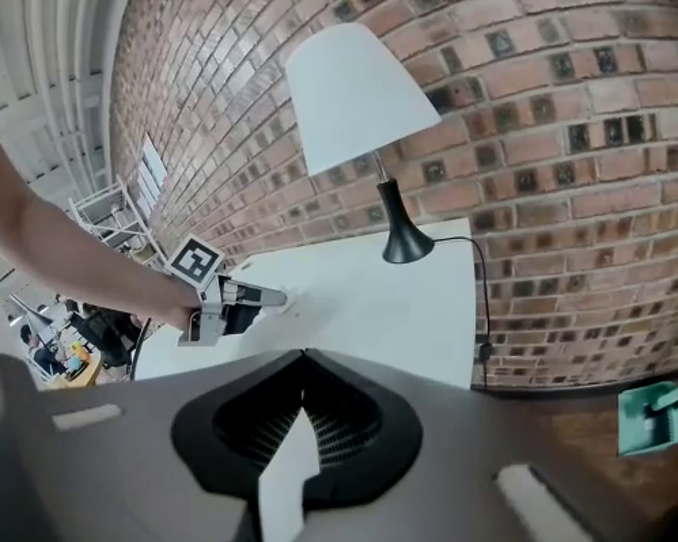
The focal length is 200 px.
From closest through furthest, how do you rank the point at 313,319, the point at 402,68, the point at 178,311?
the point at 402,68 < the point at 178,311 < the point at 313,319

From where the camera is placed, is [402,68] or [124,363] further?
[124,363]

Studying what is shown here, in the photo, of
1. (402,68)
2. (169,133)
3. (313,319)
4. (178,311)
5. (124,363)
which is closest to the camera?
(402,68)

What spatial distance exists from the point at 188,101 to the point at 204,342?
2.753ft

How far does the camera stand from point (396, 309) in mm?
278

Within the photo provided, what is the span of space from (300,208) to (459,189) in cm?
41.0

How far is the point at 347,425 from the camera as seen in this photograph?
7.8 centimetres

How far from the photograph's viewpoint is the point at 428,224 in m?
0.433

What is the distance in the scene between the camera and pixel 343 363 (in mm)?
95

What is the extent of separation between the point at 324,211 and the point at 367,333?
1.254ft

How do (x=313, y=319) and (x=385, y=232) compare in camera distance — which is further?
(x=385, y=232)

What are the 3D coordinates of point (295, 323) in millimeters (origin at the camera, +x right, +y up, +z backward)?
(-70, -89, -332)

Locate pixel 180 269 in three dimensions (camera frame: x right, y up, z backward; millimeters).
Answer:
(-213, -2, -228)

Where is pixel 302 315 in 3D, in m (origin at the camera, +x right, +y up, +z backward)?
(-0.061, -0.077, -0.344)

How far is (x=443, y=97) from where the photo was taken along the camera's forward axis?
0.277 metres

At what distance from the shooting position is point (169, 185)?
0.886 metres

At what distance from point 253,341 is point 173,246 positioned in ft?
5.881

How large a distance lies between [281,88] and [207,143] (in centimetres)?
41.0

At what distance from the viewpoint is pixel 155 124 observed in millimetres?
624

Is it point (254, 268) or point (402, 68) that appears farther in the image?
point (254, 268)

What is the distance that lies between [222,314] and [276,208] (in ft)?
1.436

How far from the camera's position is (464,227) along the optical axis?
0.369 metres

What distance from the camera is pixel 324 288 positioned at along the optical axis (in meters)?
0.395
